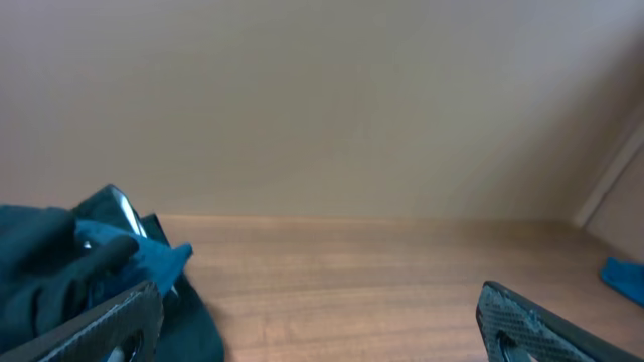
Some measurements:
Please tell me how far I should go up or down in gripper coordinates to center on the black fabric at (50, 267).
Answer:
Down 0.131 m
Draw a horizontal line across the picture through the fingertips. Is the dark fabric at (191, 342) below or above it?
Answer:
Below
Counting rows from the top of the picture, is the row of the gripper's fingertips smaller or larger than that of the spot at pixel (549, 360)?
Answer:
Smaller
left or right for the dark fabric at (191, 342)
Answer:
Left
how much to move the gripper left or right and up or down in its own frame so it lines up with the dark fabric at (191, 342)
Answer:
Left 0.150 m / down 0.258 m
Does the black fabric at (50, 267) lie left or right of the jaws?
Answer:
Left
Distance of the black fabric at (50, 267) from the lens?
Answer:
0.298 m
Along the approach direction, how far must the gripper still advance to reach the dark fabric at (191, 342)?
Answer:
0.182 m
